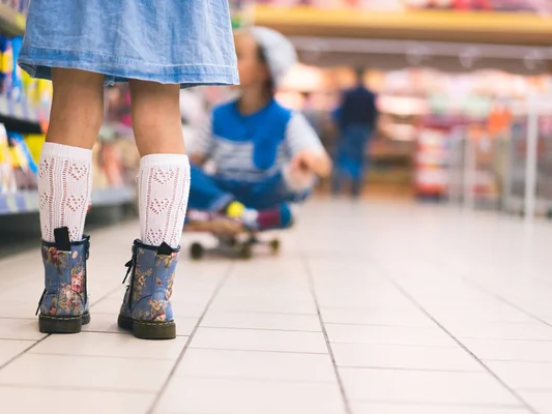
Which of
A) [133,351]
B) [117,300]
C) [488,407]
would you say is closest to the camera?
[488,407]

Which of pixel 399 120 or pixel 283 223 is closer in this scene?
pixel 283 223

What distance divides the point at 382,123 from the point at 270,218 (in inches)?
369

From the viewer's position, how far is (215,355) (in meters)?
1.43

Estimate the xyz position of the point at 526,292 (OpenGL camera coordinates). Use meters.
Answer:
(0.80, -0.27, -2.46)

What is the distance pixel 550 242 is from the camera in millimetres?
4320

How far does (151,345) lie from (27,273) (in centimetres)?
113

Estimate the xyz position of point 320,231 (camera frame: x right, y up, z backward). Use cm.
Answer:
(27, -15, -472)

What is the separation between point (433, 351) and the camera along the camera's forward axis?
154 centimetres

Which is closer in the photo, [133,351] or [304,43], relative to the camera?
[133,351]

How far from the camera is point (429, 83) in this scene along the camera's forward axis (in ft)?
39.8

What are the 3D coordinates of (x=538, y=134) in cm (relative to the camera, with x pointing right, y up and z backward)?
(233, 65, -682)

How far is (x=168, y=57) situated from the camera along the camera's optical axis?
4.95 ft

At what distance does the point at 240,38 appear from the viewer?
3.15 metres

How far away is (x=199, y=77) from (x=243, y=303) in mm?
741

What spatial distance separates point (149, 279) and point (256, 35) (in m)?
1.85

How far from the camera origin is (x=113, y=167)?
443 centimetres

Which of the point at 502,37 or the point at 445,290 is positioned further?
the point at 502,37

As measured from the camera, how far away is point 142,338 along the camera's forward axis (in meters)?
1.54

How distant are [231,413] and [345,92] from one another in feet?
29.7

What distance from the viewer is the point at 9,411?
41.5 inches

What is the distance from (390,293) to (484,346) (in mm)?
719

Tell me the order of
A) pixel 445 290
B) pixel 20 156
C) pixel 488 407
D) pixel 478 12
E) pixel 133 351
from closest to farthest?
1. pixel 488 407
2. pixel 133 351
3. pixel 445 290
4. pixel 20 156
5. pixel 478 12
